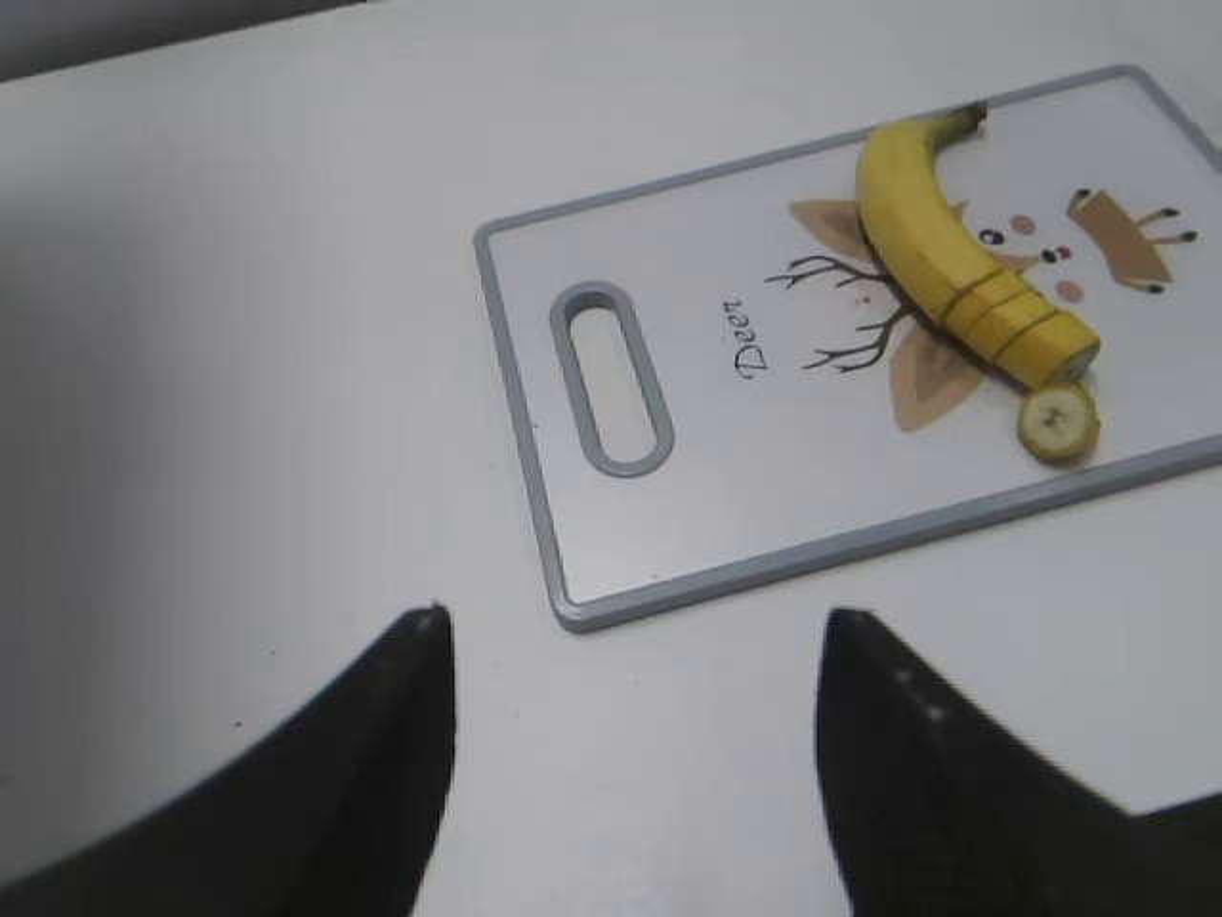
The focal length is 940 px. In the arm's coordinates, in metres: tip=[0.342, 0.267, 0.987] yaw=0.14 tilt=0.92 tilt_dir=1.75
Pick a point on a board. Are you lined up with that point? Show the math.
Board: at (802, 497)
Spot straight below the gripper: (655, 877)
Gap right in the image: about 0.062 m
Gap up in the image: about 0.136 m
Image right, in the arm's axes = (cos(yaw), sin(yaw)) = (cos(0.14), sin(0.14)) = (0.990, 0.140)
Image up, in the arm's axes = (-sin(yaw), cos(yaw)) = (-0.140, 0.990)
Move = gap right * image right + gap up * image up = 0.062 * (0.990, 0.140) + 0.136 * (-0.140, 0.990) = (0.042, 0.143) m
Goal = tip + move = (0.342, 0.267) + (0.042, 0.143) = (0.384, 0.410) m
Length of the move = sqrt(0.042^2 + 0.143^2) = 0.149 m
Lined up (within 0.02 m)? 0.149 >= 0.02, so no
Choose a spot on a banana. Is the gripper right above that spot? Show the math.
Banana: at (940, 237)
Spot straight below the gripper: (655, 877)
Gap right in the image: about 0.125 m
Gap up in the image: about 0.240 m
Image right, in the arm's axes = (cos(yaw), sin(yaw)) = (cos(0.14), sin(0.14)) = (0.990, 0.140)
Image up, in the arm's axes = (-sin(yaw), cos(yaw)) = (-0.140, 0.990)
Move = gap right * image right + gap up * image up = 0.125 * (0.990, 0.140) + 0.240 * (-0.140, 0.990) = (0.090, 0.255) m
Goal = tip + move = (0.342, 0.267) + (0.090, 0.255) = (0.432, 0.522) m
Length of the move = sqrt(0.090^2 + 0.255^2) = 0.270 m
Lined up (within 0.02 m)? 0.270 >= 0.02, so no
